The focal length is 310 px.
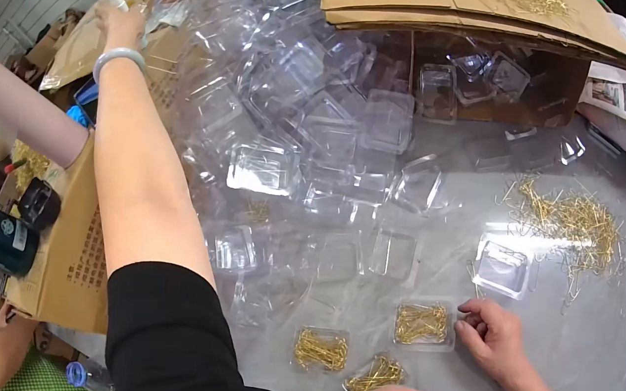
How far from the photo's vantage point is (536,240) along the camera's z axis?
377mm

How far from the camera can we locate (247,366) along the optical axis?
374mm

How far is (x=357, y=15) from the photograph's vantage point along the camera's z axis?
0.33 metres

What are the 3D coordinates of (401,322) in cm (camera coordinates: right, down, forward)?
(12.3, 16.6, 37.1)

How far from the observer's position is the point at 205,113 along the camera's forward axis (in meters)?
0.44

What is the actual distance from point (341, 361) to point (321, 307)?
8.5 cm

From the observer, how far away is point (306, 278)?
0.43 m

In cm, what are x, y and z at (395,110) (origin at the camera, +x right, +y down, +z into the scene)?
(14.0, -14.0, 47.9)

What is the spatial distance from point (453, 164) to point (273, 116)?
304mm

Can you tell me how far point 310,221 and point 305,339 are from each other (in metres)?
0.17

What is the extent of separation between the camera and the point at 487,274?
37.3 cm

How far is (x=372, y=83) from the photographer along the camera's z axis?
49.2 cm

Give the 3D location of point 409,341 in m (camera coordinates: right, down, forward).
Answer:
(0.133, 0.187, 0.355)

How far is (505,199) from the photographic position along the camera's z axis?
42.2 centimetres

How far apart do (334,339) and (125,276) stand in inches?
11.68

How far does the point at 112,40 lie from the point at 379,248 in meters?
0.45

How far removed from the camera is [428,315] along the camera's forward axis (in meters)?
0.37
